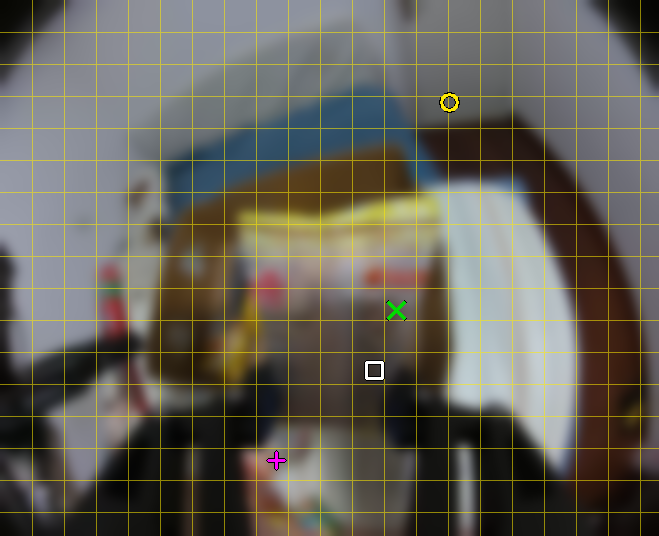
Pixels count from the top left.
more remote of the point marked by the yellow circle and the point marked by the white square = point marked by the yellow circle
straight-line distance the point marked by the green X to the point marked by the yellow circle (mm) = 1327
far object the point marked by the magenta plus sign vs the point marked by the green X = point marked by the magenta plus sign
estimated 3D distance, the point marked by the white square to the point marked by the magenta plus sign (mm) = 288
